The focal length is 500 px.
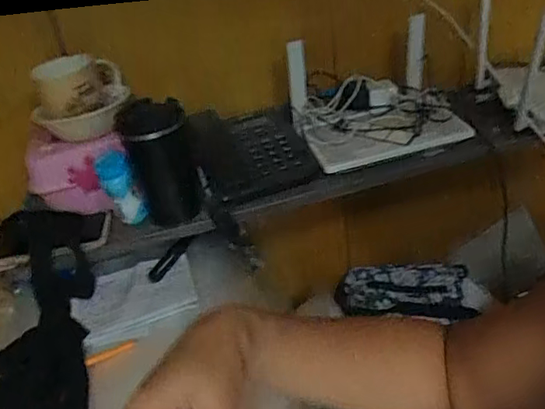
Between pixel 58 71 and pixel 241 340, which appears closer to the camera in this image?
pixel 241 340

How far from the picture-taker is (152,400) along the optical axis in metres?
0.247

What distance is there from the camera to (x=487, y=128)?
754 millimetres

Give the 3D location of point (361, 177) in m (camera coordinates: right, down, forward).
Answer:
(0.126, -0.038, 0.715)

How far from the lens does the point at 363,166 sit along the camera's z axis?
70.4 centimetres

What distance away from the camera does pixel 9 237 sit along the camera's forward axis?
0.643 meters

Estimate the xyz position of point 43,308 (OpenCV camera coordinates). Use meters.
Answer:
(-0.277, 0.126, 0.600)

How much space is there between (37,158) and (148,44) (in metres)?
0.226

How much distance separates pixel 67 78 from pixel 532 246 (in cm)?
106.3

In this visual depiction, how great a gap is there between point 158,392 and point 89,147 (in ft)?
1.634

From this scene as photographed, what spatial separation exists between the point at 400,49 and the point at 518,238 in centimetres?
56.2

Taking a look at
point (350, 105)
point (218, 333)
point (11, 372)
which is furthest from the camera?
point (350, 105)

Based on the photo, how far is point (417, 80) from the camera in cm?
84.9

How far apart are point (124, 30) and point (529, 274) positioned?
1.072 m

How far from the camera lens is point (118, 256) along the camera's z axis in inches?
26.44

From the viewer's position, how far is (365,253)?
1.146 metres

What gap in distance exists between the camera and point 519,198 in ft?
3.587

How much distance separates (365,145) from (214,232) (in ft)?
0.819

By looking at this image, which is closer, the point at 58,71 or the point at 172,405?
the point at 172,405

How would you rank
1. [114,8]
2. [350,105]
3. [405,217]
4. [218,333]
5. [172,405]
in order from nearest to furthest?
[172,405] → [218,333] → [114,8] → [350,105] → [405,217]

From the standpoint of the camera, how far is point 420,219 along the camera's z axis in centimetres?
106.3

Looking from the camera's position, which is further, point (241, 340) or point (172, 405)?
point (241, 340)

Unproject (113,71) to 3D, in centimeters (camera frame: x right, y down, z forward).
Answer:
(-22.6, -18.9, 70.5)
